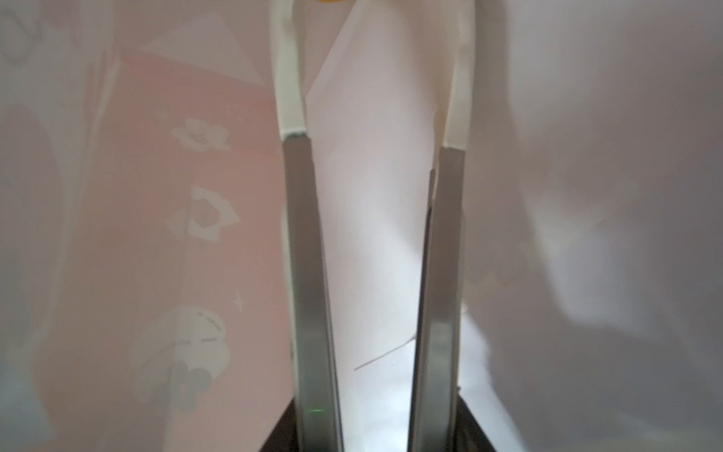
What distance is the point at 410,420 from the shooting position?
80 mm

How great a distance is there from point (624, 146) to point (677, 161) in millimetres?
11

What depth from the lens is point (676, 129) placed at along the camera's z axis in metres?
0.068

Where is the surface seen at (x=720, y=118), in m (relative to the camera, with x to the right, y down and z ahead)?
(0.073, -0.021, 0.063)

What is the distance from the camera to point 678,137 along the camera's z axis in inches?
2.69

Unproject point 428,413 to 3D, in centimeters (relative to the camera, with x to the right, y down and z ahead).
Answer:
(1.6, 4.2, 7.9)

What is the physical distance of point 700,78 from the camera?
0.211 feet

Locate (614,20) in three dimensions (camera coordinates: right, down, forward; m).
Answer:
(0.060, -0.046, 0.074)

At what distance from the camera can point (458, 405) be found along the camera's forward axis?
0.083 m

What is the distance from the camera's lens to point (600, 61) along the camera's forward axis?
77 mm

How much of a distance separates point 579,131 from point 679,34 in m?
0.025

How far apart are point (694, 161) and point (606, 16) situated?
0.123 feet

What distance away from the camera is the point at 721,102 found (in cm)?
6.3

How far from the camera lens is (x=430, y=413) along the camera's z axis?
0.079 metres

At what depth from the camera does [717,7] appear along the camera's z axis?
61 mm
